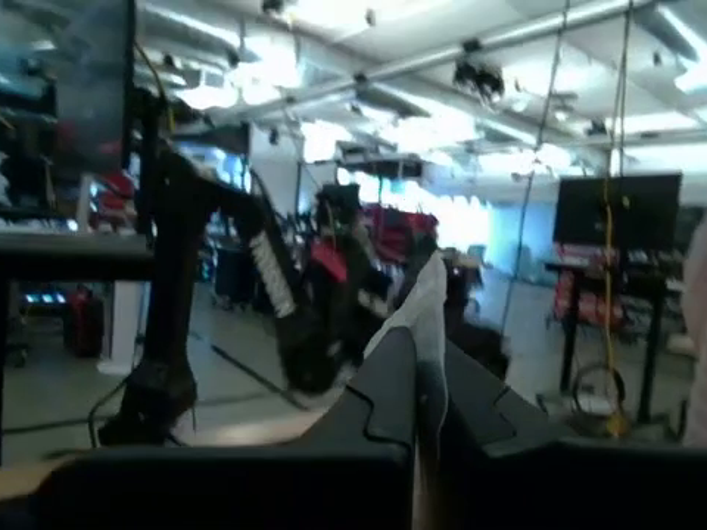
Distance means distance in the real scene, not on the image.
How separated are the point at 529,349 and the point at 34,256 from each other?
4041mm

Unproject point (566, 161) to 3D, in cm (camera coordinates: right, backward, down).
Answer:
(239.6, -532.8, -116.7)

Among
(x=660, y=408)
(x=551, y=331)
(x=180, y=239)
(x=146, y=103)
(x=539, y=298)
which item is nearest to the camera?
(x=180, y=239)

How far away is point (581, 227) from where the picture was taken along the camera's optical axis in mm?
2708

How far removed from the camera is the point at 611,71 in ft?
14.407

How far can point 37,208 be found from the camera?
145.92 inches

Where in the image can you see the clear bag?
[426, 302]

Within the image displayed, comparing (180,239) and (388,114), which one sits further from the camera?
(388,114)

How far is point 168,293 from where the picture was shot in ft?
1.719

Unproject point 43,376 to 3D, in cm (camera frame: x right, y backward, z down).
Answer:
(-200.7, -310.3, 72.1)

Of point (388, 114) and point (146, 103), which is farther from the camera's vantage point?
point (388, 114)

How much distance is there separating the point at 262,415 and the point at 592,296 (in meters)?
2.051

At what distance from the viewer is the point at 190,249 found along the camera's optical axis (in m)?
0.519

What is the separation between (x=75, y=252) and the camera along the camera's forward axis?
86.0cm

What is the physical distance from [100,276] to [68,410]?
88.22 inches

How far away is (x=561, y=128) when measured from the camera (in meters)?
5.297

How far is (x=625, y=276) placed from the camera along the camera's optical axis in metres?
2.492

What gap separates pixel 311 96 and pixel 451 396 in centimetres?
532.9
